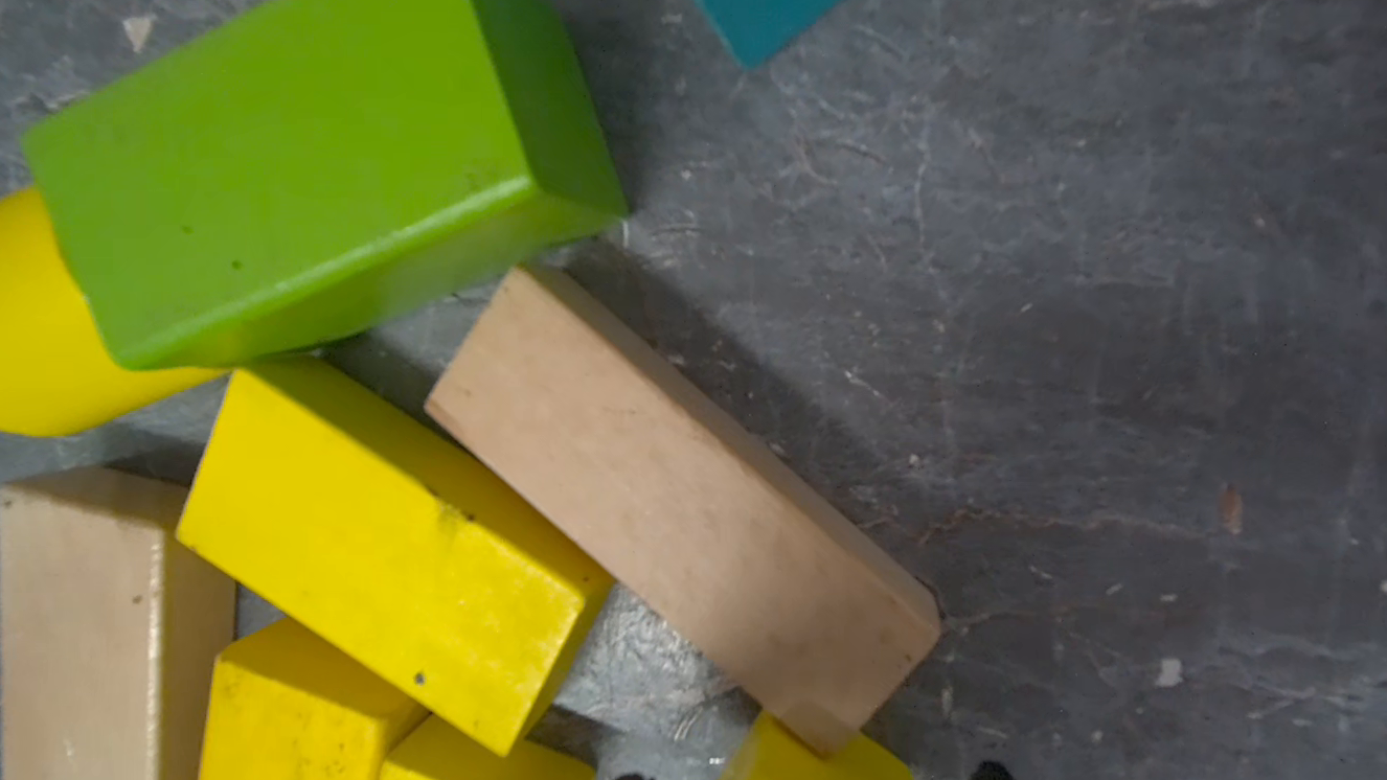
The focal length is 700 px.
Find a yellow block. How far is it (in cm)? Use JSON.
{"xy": [345, 509], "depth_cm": 10.3}
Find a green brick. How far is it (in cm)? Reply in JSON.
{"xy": [359, 152], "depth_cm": 8.0}
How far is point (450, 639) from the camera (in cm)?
10.4
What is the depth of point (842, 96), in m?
0.101
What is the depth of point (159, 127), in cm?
8.3
